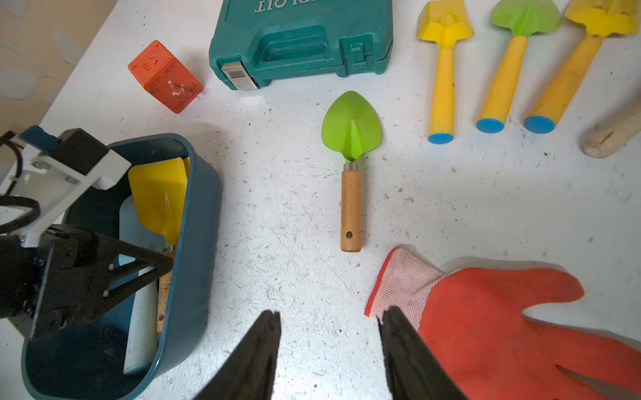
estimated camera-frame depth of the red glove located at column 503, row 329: 0.18 meters
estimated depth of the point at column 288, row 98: 0.32 meters
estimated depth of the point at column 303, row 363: 0.22 meters
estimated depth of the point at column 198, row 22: 0.42 meters
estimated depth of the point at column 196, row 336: 0.23 meters
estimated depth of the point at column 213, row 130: 0.33 meters
